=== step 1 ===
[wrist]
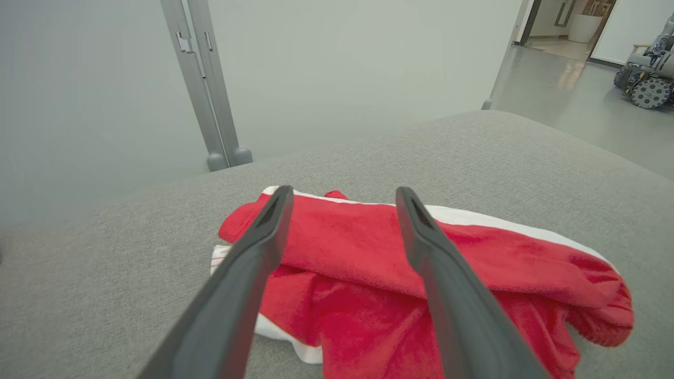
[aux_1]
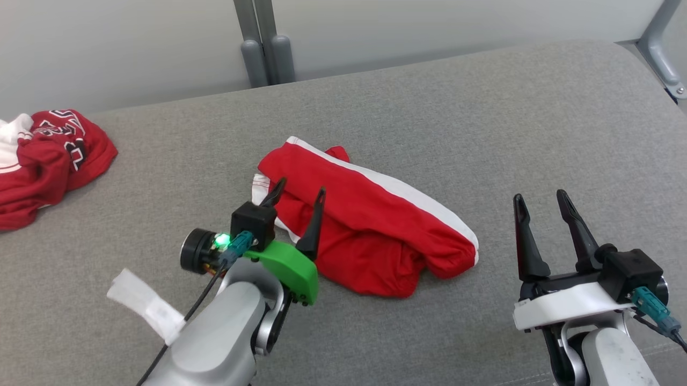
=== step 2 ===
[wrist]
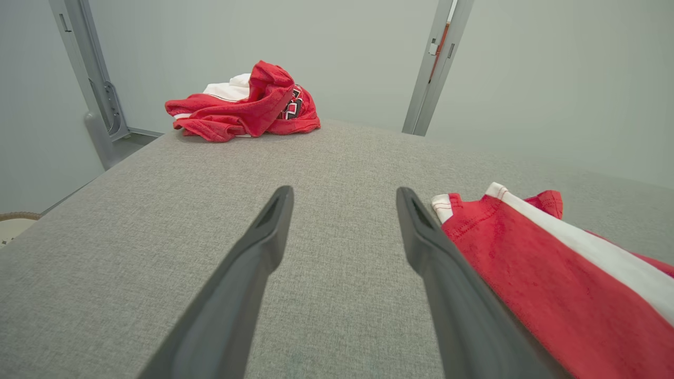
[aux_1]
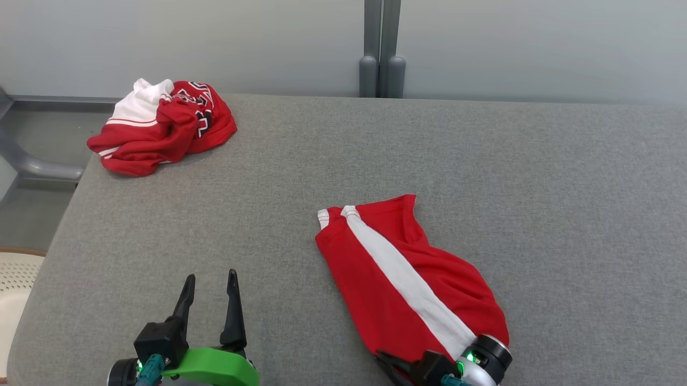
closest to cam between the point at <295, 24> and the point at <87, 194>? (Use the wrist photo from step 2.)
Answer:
The point at <87, 194> is the nearer one.
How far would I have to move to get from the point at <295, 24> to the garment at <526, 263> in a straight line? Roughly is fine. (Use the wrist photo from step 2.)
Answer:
It's about 707 mm.
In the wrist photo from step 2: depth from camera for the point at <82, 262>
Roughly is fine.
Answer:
190 mm, roughly.
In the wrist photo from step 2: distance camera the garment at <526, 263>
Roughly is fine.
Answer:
It's roughly 195 mm from the lens.
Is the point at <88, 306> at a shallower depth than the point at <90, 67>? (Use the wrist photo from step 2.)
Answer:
Yes
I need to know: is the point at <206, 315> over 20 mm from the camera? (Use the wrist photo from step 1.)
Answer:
Yes
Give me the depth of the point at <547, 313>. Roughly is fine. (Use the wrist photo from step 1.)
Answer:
Roughly 145 mm.
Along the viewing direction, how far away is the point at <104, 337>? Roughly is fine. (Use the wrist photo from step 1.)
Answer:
173 mm, roughly.
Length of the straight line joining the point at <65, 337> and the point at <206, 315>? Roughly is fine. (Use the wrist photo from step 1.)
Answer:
About 216 mm apart.
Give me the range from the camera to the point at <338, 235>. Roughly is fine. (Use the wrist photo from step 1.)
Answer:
Depth: 187 mm.
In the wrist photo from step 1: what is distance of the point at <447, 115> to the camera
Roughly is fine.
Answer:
About 930 mm from the camera.
